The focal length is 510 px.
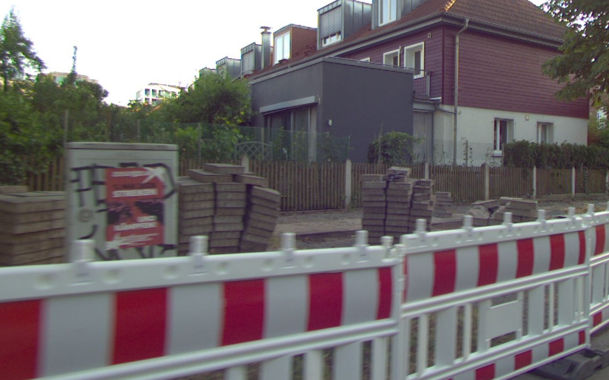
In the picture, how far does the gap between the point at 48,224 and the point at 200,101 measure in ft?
37.5

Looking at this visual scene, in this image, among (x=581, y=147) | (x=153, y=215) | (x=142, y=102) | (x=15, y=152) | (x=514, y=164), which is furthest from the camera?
(x=142, y=102)

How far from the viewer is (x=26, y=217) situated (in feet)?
14.2

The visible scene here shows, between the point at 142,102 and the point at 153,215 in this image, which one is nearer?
the point at 153,215

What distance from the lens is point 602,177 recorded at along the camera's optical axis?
723 inches

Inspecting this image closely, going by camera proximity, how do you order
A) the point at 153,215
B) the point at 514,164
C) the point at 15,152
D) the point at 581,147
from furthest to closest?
the point at 581,147, the point at 514,164, the point at 15,152, the point at 153,215

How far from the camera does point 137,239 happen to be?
6894mm

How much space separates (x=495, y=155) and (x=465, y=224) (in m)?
13.0

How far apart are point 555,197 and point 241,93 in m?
11.7

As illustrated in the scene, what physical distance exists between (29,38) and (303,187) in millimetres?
14069

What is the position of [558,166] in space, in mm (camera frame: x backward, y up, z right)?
(-16930, 772, 8957)

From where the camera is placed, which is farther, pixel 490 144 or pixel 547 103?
pixel 547 103

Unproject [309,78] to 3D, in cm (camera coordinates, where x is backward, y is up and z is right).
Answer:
(-1556, 334, 19)

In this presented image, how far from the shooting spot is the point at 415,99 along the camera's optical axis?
16.4 m

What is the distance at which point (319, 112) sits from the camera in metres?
15.0

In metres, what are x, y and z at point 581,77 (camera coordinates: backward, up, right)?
(-11.47, 2.61, 6.72)

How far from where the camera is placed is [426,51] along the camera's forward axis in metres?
17.2

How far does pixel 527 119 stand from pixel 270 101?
32.2 feet

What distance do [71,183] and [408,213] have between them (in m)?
4.18

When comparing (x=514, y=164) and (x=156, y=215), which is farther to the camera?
(x=514, y=164)

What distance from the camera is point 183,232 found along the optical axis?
5.33m

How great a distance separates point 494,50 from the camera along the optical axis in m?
17.5

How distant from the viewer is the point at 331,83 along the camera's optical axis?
14936mm
